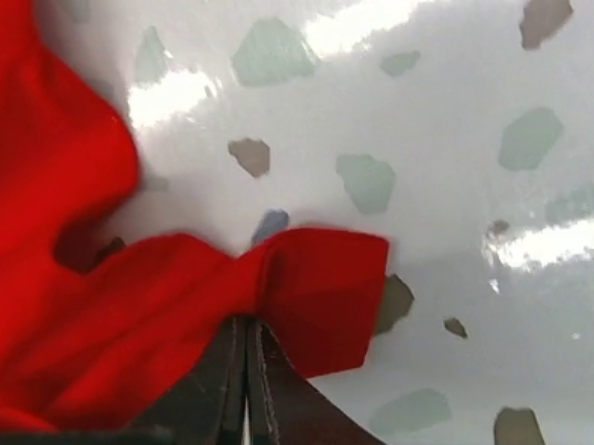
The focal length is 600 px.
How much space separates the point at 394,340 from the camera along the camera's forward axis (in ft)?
0.480

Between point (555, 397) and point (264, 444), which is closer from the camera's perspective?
point (264, 444)

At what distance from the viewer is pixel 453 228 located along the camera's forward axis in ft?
0.449

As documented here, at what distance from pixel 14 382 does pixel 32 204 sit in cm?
5.2

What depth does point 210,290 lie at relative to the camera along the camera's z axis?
0.473 ft

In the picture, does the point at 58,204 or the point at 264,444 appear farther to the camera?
the point at 58,204

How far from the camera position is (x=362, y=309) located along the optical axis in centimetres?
14.3

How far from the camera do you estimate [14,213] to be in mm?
147

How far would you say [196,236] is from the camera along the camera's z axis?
0.493 ft

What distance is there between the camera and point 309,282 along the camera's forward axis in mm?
142

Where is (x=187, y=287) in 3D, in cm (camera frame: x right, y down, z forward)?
(-2.8, 1.7, 14.9)

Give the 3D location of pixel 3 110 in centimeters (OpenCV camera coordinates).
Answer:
(-7.1, -2.7, 14.0)

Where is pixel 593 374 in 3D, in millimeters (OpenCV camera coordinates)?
(68, 35, 139)

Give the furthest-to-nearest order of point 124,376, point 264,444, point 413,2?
point 124,376, point 413,2, point 264,444

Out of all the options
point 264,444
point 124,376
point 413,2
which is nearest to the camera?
point 264,444

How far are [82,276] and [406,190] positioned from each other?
8.2 cm

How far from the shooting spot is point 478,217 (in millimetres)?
135

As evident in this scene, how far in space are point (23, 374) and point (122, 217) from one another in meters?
0.053

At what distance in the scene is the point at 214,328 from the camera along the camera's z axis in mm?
145

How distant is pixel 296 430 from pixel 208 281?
7.1cm

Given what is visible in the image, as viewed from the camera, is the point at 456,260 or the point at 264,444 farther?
the point at 456,260

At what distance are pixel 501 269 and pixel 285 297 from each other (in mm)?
50

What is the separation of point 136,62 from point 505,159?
8.7cm
